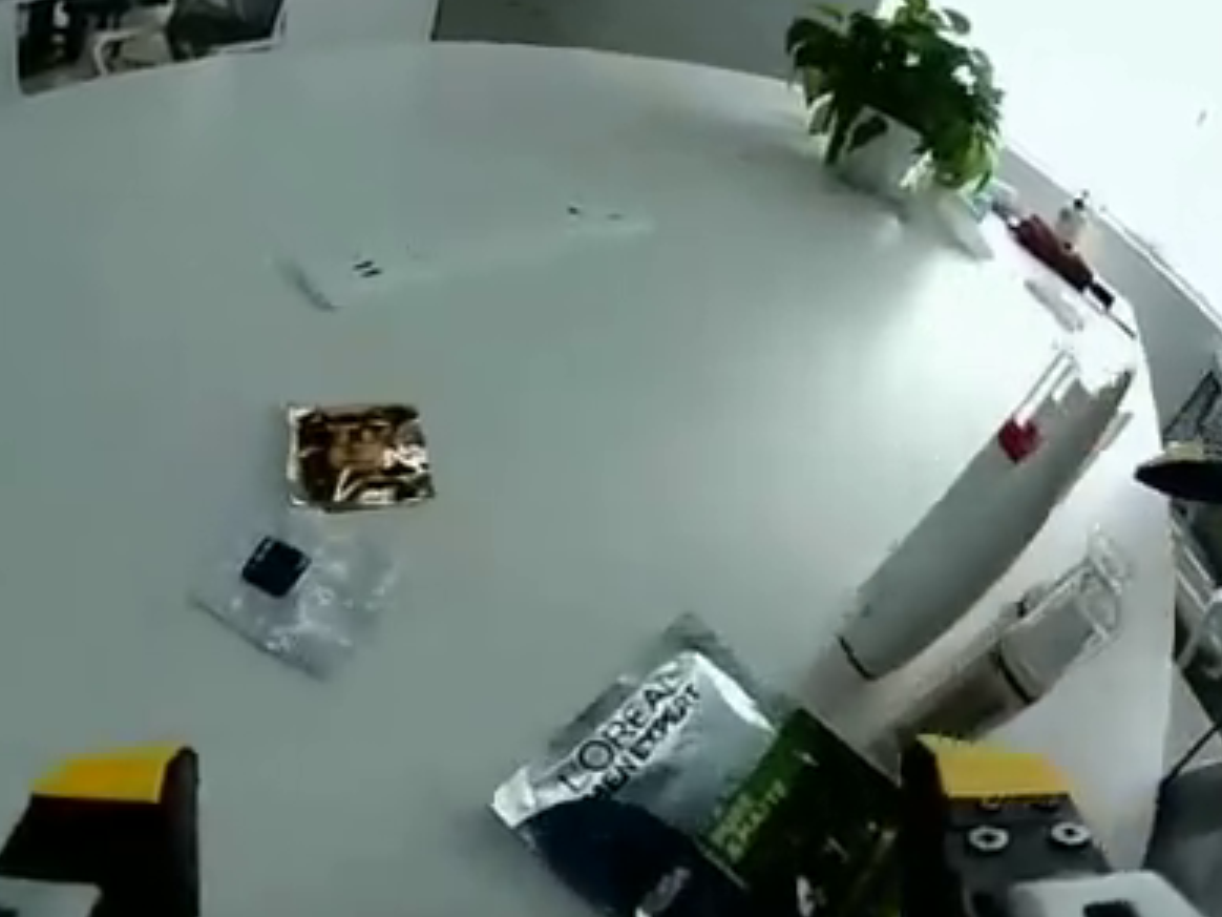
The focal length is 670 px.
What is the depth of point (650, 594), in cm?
27.6
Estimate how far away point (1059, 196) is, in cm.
167.1
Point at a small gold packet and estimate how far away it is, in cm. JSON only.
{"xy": [360, 455], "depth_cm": 28.6}
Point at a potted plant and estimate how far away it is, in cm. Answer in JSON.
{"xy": [902, 80], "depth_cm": 73.5}
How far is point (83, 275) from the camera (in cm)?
32.6
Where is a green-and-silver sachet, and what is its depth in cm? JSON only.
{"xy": [719, 846], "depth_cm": 20.1}
